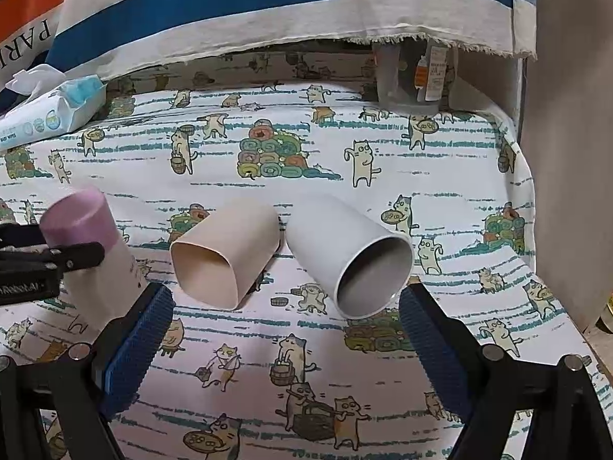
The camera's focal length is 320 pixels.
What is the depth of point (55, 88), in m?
0.34
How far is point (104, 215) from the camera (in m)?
0.22
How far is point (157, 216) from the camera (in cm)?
37.1
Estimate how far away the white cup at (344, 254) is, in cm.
27.5
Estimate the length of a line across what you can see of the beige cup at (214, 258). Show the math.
Real size ≈ 11.9 cm
Opposite edges: (189, 295), (256, 200)
Size in the image = √((256 - 189)² + (295 - 200)²) = 116 px
